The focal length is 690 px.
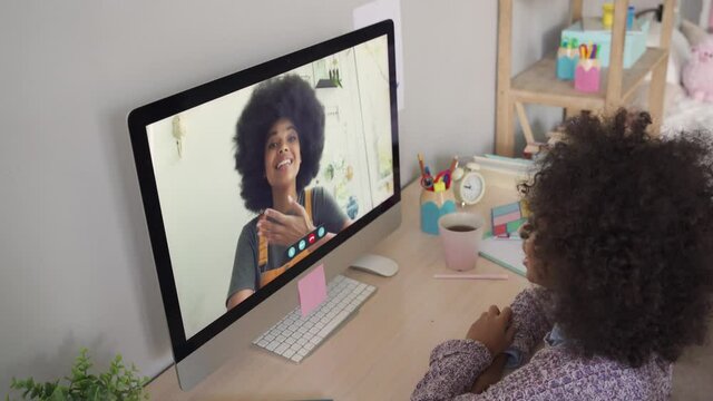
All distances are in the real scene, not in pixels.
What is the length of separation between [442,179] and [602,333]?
69cm

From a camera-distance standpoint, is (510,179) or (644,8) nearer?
(510,179)

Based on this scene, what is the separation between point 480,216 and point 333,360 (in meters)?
0.46

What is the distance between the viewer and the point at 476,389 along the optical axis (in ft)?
3.33

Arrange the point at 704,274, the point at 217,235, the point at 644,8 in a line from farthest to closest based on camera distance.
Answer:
the point at 644,8 > the point at 217,235 > the point at 704,274

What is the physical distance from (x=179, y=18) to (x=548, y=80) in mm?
1205

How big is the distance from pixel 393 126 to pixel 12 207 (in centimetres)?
67

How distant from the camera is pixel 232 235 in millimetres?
976

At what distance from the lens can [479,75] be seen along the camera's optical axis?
184 cm

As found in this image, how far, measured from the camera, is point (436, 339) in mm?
1139

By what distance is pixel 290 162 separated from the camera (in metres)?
1.04

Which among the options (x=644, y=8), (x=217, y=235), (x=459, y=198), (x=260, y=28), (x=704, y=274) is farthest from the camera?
(x=644, y=8)

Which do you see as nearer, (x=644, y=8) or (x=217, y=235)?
(x=217, y=235)

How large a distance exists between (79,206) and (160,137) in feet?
0.58

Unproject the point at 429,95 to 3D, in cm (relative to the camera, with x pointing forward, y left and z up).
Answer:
(168, -18, 25)

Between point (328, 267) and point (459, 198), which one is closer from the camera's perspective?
point (328, 267)

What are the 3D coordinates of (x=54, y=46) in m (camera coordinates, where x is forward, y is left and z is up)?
(0.85, 0.37, 0.19)

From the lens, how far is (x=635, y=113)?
887 millimetres

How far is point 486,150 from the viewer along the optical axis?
1.98 m

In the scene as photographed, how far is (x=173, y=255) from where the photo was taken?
2.93 feet

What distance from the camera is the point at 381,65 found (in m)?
1.21

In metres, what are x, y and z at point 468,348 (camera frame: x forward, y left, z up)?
(1.04, -0.17, -0.22)

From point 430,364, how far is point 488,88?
104 cm
